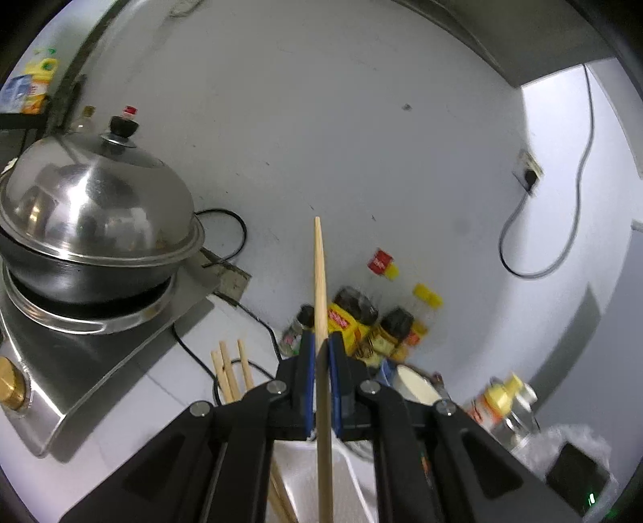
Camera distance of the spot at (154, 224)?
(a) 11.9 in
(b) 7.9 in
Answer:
b
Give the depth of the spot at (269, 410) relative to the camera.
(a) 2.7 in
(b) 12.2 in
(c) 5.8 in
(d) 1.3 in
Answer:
a
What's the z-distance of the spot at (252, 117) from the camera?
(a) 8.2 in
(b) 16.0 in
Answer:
b
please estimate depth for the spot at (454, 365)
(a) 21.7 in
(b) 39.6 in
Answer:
a
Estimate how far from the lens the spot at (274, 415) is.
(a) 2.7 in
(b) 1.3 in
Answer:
a
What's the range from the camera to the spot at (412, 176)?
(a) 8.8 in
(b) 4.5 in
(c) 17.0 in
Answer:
c
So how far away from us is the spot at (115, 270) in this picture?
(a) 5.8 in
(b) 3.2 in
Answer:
a
